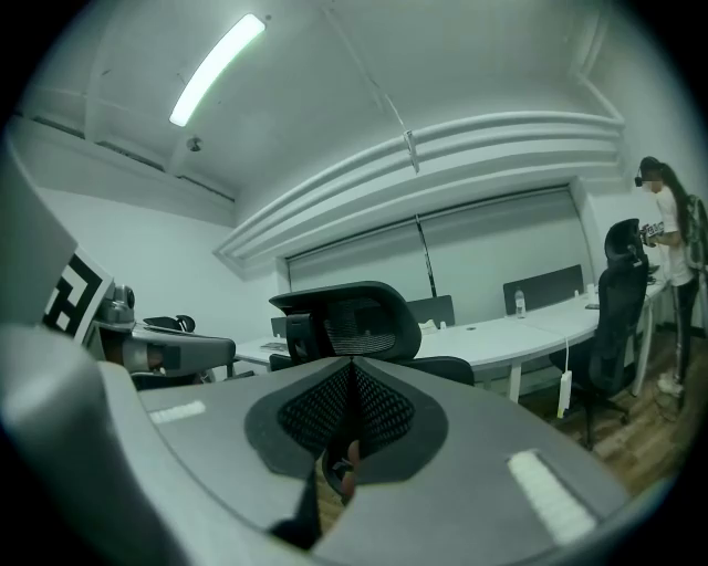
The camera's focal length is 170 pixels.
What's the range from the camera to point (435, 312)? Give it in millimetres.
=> The depth is 1144 millimetres.
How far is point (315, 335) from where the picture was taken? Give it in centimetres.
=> It's roughly 26.2 centimetres from the lens.
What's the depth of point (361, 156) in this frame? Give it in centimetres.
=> It's 95.9 centimetres away.
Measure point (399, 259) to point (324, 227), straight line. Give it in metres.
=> They're about 0.856 metres apart.
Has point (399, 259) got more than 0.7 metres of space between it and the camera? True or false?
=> true
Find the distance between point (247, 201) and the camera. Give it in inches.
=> I'd say 89.4 inches.
